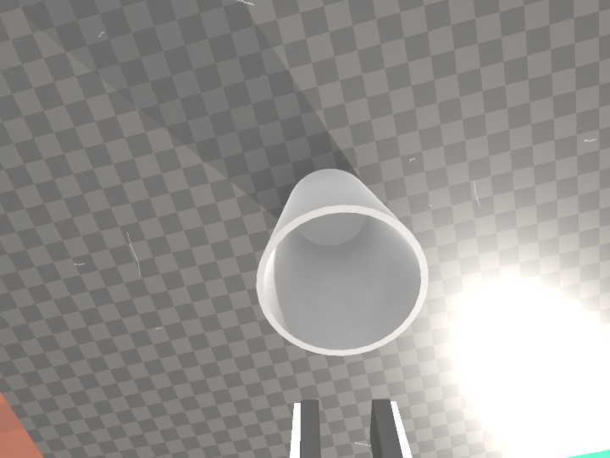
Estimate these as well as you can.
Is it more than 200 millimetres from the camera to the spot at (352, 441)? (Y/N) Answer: Y
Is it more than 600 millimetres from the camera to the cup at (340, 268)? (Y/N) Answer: N
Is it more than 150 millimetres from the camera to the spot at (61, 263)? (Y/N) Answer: Y
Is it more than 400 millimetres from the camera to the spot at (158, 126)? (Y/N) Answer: N
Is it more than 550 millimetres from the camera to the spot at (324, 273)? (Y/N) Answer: N
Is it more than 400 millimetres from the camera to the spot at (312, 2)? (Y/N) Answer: N
